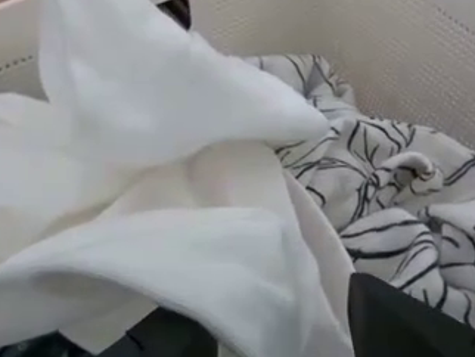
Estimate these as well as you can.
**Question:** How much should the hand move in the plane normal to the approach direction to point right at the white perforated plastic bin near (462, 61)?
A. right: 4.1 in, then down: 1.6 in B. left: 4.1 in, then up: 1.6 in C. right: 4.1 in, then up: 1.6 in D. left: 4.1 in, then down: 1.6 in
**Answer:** C.

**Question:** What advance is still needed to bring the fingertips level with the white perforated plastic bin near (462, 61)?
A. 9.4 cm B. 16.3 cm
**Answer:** B.

